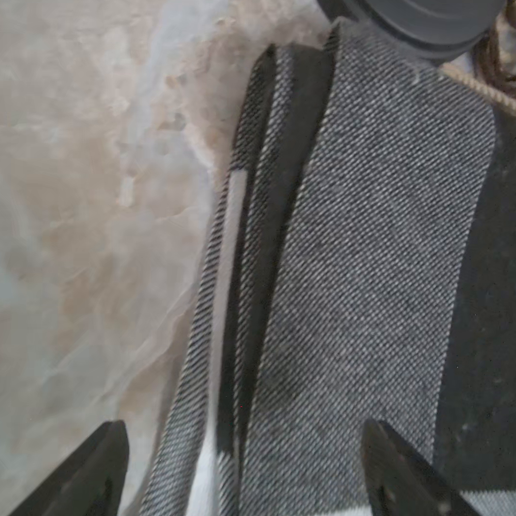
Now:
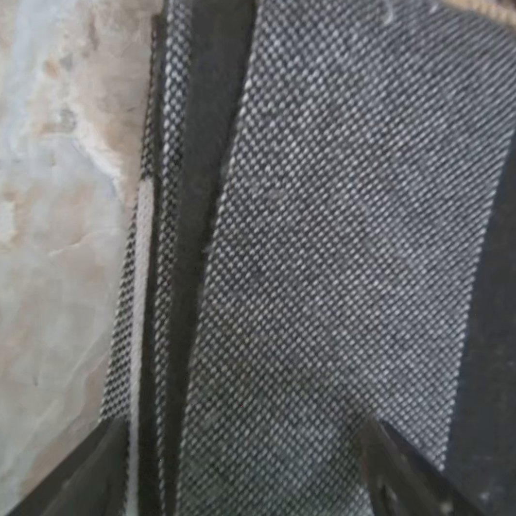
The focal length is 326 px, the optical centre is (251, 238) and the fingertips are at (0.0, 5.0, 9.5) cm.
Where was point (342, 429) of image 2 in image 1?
[370, 369]
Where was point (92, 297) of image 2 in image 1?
[184, 257]
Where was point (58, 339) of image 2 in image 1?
[156, 288]
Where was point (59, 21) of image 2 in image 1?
[179, 49]
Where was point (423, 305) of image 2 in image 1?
[427, 280]
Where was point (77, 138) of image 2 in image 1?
[185, 136]
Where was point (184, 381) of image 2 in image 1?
[265, 318]
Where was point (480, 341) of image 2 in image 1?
[464, 310]
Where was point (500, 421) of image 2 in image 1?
[475, 372]
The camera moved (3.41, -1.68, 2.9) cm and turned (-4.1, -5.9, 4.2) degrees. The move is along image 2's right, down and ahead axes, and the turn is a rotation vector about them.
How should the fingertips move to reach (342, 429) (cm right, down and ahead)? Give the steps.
Match in image 1: (370, 369)
Lens distortion: small
Without the rotation = (370, 369) rotated by (4.1, 5.9, -4.2) degrees = (415, 337)
Parallax in y = 337 - 429 = -92 px
Pixels from centre = 337 - 238 = 99 px
Depth = (focal length * move down - pixels from centre * move ahead) / parallax = (326 * (-1.68) - 99 * 2.9) / (-92) = (-547.68 - 287.1) / (-92) = -834.78 / (-92) = 9.1 cm
Right of the camera ~ 2.5 cm
Down from the camera ~ 5.0 cm
Offset = (right, down, depth) - fingertips = (2.5, 5.0, 9.1) - (0.0, 5.0, 9.5) = (2.5, 0.0, -0.4) cm
Would the fingertips close on that exact spot? maybe
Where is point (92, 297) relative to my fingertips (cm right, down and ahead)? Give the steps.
Match in image 1: (184, 257)
Lens distortion: small
Without the rotation = (184, 257) rotated by (4.1, 5.9, -4.2) degrees = (219, 237)
Parallax in x = 219 - 92 = 127 px
Pixels from centre = 219 - 251 = -32 px
Depth = (focal length * move right - pixels from centre * move ahead) / parallax = (326 * 3.41 - (-32) * 2.9) / 127 = (1111.66 - (-92.8)) / 127 = 1204.46 / 127 = 9.5 cm
Right of the camera = (x - centre x) * depth / focal length = (92 - 251) * 9.5 / 326 = -4.6 cm
Down from the camera = (y - centre y) * depth / focal length = (297 - 238) * 9.5 / 326 = 1.7 cm
Offset = (right, down, depth) - fingertips = (-4.6, 1.7, 9.5) - (0.0, 5.0, 9.5) = (-4.6, -3.3, 0.0) cm
Would the fingertips close on that exact spot? no
